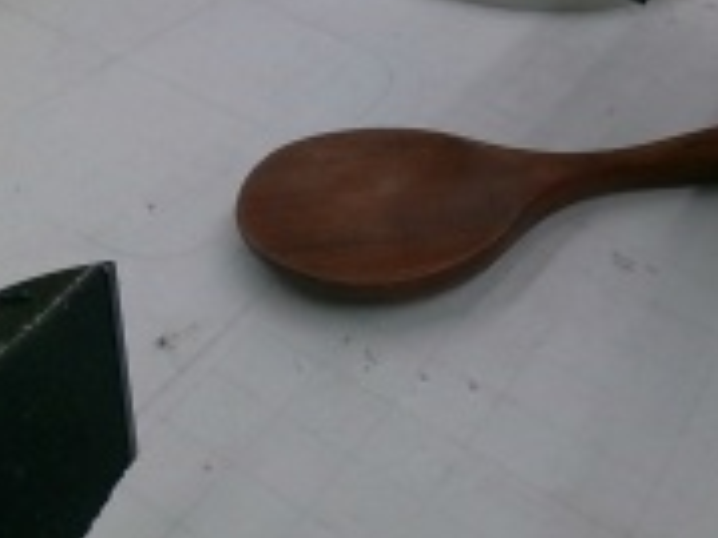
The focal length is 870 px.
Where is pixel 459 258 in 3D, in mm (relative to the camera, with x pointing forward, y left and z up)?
(263, -31, 3)

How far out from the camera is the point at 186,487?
0.222m

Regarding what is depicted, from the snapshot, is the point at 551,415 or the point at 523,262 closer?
the point at 551,415

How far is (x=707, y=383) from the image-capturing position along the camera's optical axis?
246mm

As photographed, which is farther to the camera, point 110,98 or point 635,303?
point 110,98

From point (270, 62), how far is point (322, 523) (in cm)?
20.0

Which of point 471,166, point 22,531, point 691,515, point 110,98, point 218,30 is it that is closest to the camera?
point 22,531

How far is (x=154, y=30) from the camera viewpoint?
36.5cm

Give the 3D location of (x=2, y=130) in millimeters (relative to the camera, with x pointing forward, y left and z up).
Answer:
(318, 125, 49)

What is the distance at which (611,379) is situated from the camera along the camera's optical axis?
0.247 m

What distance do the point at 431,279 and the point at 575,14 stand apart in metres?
0.190

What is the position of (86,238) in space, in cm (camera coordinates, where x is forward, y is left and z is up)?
(28.2, 8.5, 1.0)

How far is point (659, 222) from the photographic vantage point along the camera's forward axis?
0.961 ft

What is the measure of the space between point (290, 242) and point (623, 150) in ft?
0.411

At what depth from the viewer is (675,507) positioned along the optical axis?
0.718 feet

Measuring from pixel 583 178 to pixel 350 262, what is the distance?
0.296 ft

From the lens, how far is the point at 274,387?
0.800 feet

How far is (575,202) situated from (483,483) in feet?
0.383

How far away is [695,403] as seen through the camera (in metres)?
0.242

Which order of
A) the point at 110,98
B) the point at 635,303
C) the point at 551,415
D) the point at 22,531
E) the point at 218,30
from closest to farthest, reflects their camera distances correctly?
1. the point at 22,531
2. the point at 551,415
3. the point at 635,303
4. the point at 110,98
5. the point at 218,30

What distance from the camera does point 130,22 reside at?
0.369m

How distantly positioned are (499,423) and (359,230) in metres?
0.074

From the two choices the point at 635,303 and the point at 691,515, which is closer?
the point at 691,515
